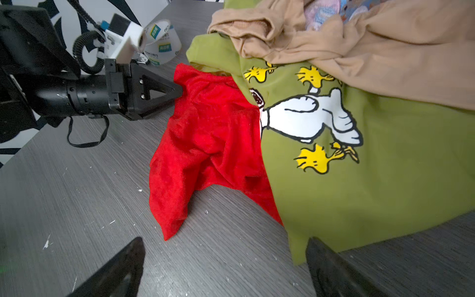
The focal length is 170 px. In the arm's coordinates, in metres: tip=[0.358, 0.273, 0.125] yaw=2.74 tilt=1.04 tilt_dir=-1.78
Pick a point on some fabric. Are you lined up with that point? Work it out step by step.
Fabric: at (371, 173)
Going straight down, the gripper lands at: (254, 250)
Error right in the picture ≈ 0.112 m
Error up in the picture ≈ 0.051 m
Picture right, in the arm's axes = (cos(yaw), sin(yaw)) = (cos(2.74), sin(2.74)) = (-0.920, 0.391)
Picture up, in the arm's axes = (-sin(yaw), cos(yaw)) = (-0.391, -0.920)
Move = error right · picture right + error up · picture up = 0.112 · (-0.920, 0.391) + 0.051 · (-0.391, -0.920) = (-0.123, -0.003) m
New position = tip + move = (0.358, 0.273) + (-0.123, -0.003) = (0.235, 0.270) m
Length of the move = √((-0.123)² + (-0.003)²) = 0.123 m
Lined up (within 0.02 m)? 0.123 ≥ 0.02, so no
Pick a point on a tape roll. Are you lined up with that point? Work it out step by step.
Tape roll: at (164, 44)
Going straight down, the gripper lands at: (254, 250)
Error right in the picture ≈ -0.160 m
Error up in the picture ≈ 0.373 m
Picture right, in the arm's axes = (cos(yaw), sin(yaw)) = (cos(2.74), sin(2.74)) = (-0.920, 0.391)
Picture up, in the arm's axes = (-sin(yaw), cos(yaw)) = (-0.391, -0.920)
Move = error right · picture right + error up · picture up = -0.160 · (-0.920, 0.391) + 0.373 · (-0.391, -0.920) = (0.001, -0.406) m
New position = tip + move = (0.358, 0.273) + (0.001, -0.406) = (0.359, -0.133) m
Length of the move = √(0.001² + (-0.406)²) = 0.406 m
Lined up (within 0.02 m)? 0.406 ≥ 0.02, so no
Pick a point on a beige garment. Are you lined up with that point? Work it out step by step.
Beige garment: at (401, 52)
Going straight down, the gripper lands at: (254, 250)
Error right in the picture ≈ 0.186 m
Error up in the picture ≈ 0.176 m
Picture right, in the arm's axes = (cos(yaw), sin(yaw)) = (cos(2.74), sin(2.74)) = (-0.920, 0.391)
Picture up, in the arm's axes = (-sin(yaw), cos(yaw)) = (-0.391, -0.920)
Move = error right · picture right + error up · picture up = 0.186 · (-0.920, 0.391) + 0.176 · (-0.391, -0.920) = (-0.240, -0.089) m
New position = tip + move = (0.358, 0.273) + (-0.240, -0.089) = (0.118, 0.184) m
Length of the move = √((-0.240)² + (-0.089)²) = 0.256 m
Lined up (within 0.02 m)? 0.256 ≥ 0.02, so no
